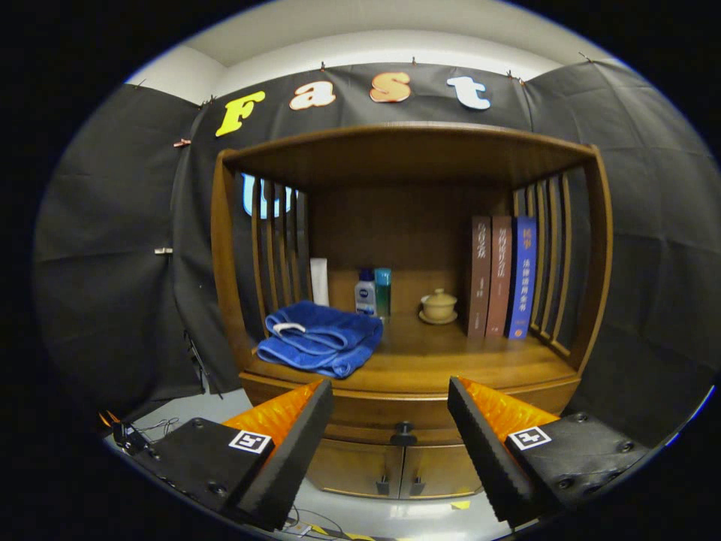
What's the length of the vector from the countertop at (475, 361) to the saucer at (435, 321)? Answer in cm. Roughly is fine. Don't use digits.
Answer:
Eighteen centimetres.
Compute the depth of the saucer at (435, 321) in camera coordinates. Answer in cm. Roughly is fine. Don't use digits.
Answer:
Fifty-one centimetres.
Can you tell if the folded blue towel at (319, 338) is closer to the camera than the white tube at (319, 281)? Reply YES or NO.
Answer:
YES.
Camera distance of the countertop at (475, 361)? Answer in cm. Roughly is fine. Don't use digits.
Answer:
Thirty-four centimetres.
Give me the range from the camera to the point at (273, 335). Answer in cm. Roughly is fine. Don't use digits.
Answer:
Thirty-nine centimetres.
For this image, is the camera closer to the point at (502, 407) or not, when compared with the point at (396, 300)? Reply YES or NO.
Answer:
YES.
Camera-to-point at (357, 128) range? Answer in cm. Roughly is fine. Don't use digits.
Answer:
Twenty-five centimetres.
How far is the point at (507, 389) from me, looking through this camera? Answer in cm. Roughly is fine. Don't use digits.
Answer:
Twenty-five centimetres.
